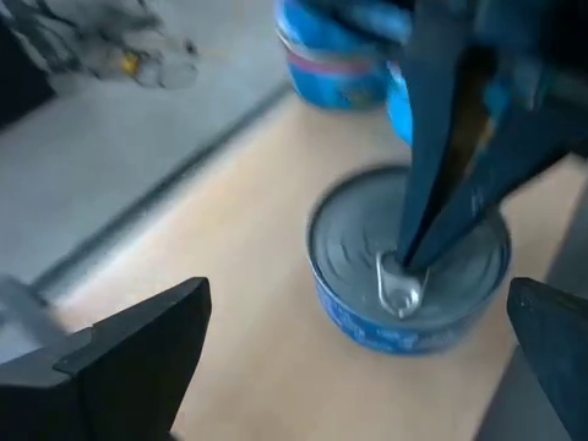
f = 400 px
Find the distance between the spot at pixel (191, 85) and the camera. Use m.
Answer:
2.124 m
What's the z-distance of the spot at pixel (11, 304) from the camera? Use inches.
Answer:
7.2 in
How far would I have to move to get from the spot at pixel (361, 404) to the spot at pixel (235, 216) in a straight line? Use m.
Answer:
0.121 m
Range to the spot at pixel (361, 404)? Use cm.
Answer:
15.8 cm
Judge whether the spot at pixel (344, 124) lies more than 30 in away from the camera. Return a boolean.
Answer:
false
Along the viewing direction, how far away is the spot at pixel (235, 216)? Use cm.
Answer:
23.0 cm
